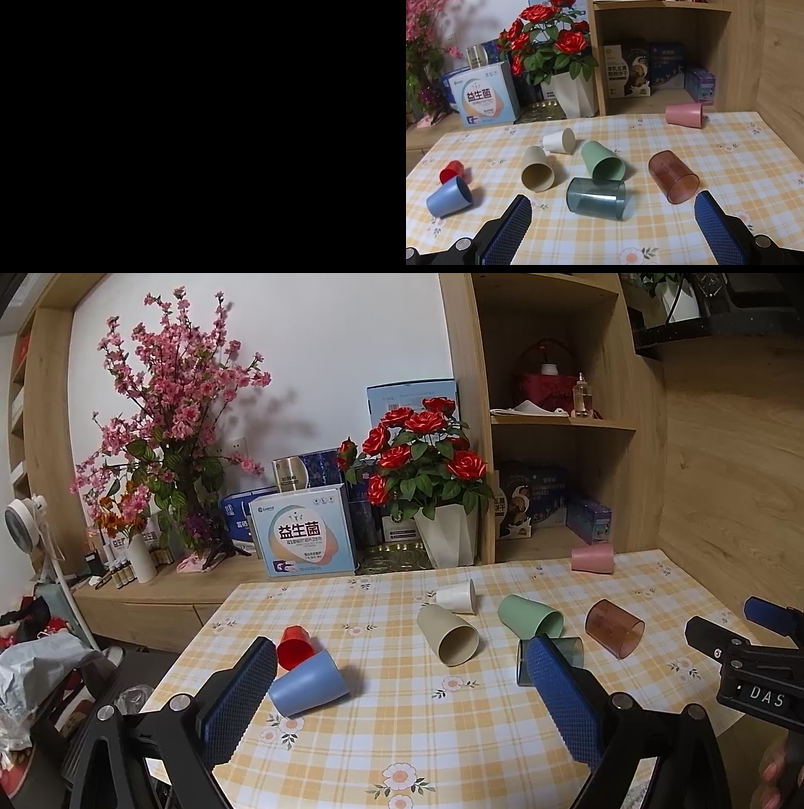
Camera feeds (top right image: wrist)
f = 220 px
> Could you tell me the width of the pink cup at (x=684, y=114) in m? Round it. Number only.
0.07
